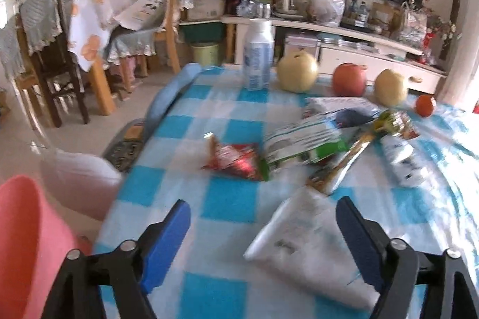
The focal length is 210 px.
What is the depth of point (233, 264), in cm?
16.4
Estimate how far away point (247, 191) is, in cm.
22.7
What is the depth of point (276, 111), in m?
0.350
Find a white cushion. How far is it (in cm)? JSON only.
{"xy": [81, 182], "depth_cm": 21.6}
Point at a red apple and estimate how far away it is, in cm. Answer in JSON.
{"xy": [348, 79], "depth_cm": 37.6}
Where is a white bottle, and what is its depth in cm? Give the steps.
Pixel: (258, 54)
Opposite edges: (243, 53), (273, 56)
Size in the image = sqrt((273 - 243)**2 + (56 - 53)**2) = 30 px
Real size ~ 5.3 cm
Depth = focal length * real size / size in the image = 210 * 5.3 / 30 = 37.1 cm
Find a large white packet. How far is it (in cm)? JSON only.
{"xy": [308, 241], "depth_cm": 16.8}
